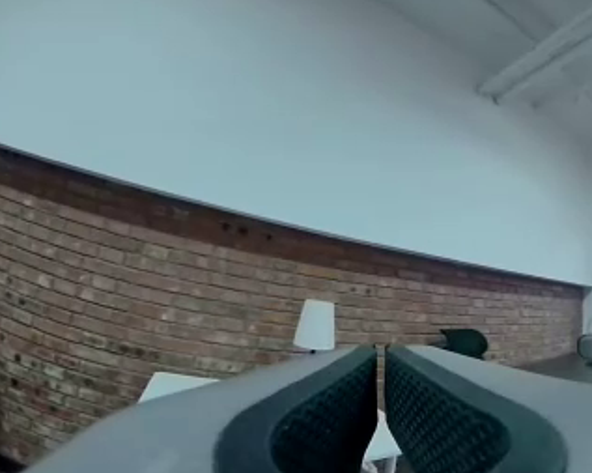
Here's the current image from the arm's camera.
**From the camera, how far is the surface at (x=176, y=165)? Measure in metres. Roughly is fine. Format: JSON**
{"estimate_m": 1.1}

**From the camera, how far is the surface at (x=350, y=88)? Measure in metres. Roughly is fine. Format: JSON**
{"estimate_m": 1.4}

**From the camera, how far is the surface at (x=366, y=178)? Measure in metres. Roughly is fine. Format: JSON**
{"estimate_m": 1.3}

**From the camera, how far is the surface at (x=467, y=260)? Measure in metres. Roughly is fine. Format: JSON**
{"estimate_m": 1.4}

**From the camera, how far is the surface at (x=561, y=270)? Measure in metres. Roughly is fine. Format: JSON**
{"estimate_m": 1.6}

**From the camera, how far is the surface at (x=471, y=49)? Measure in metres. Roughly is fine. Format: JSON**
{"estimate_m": 1.7}

